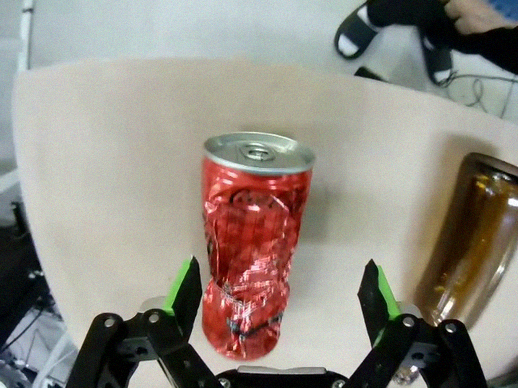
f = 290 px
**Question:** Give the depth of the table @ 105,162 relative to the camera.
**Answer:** The camera is 6.0 inches from the table @ 105,162.

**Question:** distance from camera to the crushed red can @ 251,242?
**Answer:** The crushed red can @ 251,242 sits about 4.8 inches away.

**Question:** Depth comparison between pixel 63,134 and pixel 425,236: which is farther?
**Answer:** It's pixel 425,236.

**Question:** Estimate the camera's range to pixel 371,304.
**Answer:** 4.6 inches, roughly.

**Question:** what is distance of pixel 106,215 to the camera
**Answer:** Close to 6.6 inches.

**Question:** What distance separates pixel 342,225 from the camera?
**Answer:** It's 6.5 inches away.

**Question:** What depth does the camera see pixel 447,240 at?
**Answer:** 6.1 inches, roughly.

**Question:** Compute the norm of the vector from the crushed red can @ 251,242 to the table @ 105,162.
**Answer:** Just about 3.8 inches.

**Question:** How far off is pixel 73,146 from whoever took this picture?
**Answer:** Maybe 5.8 inches.

